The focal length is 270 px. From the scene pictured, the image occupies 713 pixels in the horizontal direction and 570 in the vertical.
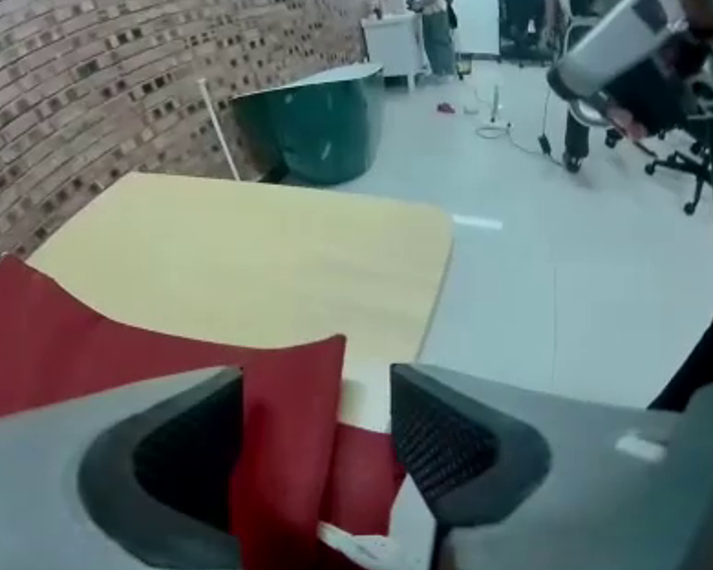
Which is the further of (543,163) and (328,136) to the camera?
(543,163)

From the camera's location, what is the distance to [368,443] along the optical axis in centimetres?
12.7

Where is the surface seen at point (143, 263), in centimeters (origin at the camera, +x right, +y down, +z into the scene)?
(-21.9, -1.5, 23.9)

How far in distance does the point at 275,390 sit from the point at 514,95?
318.7cm

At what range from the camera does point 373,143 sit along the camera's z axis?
1588 mm

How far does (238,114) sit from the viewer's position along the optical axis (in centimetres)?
119.6

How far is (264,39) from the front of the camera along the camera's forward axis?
1.227 metres

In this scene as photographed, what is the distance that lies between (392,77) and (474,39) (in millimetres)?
1850

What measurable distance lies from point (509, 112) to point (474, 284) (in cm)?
188.3

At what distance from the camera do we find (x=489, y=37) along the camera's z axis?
2883 mm

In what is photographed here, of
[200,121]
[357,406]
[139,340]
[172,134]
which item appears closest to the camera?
[357,406]

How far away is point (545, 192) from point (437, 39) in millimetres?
2519

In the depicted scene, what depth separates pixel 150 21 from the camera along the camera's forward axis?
656 mm

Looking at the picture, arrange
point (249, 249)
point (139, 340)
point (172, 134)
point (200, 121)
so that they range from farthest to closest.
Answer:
1. point (200, 121)
2. point (172, 134)
3. point (249, 249)
4. point (139, 340)

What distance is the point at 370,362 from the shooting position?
15.6cm

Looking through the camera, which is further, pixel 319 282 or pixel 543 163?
pixel 543 163

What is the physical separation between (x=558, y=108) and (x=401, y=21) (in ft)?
5.790

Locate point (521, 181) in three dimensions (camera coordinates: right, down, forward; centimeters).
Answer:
(93.9, -54.3, 137.9)

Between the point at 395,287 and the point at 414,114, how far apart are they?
8.182 feet

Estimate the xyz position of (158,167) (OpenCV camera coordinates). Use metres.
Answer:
(-0.902, -0.514, 0.995)

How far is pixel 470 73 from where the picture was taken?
2733 mm

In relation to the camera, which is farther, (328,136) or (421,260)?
(328,136)

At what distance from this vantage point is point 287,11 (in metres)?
1.288
